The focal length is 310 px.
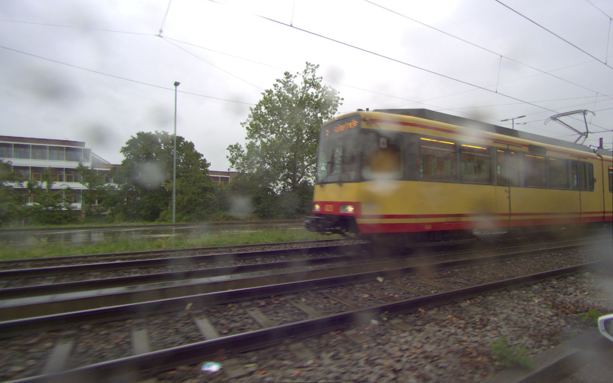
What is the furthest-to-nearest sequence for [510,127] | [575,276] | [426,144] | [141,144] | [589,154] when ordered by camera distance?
1. [141,144]
2. [589,154]
3. [510,127]
4. [426,144]
5. [575,276]

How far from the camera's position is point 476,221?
929 cm

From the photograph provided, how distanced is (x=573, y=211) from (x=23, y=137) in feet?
277

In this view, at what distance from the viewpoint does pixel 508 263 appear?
7363 millimetres

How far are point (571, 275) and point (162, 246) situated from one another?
9.09 m

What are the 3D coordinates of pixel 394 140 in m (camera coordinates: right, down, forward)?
(2.18, -1.31, 8.04)

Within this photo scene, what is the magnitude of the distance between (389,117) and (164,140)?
105 ft

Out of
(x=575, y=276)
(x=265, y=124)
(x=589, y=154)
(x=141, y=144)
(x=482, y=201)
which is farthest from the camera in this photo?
(x=141, y=144)

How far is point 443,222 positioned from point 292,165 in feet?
74.0

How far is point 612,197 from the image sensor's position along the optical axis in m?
14.6

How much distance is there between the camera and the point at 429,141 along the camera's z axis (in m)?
8.26

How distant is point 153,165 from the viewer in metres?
32.4

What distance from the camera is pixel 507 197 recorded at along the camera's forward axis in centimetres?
1011

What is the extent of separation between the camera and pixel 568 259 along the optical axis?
765 cm

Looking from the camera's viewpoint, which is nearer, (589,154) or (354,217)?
(354,217)

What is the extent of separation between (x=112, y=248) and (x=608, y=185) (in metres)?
19.9

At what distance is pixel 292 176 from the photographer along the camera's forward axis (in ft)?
98.8

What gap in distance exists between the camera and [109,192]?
112 feet

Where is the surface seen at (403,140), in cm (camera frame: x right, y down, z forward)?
(236, -129, 789)

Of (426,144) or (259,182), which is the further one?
(259,182)

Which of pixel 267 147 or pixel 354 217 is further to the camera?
pixel 267 147

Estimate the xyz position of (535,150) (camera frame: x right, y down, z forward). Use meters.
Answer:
(8.06, -1.50, 11.17)

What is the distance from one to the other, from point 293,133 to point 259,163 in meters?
4.48
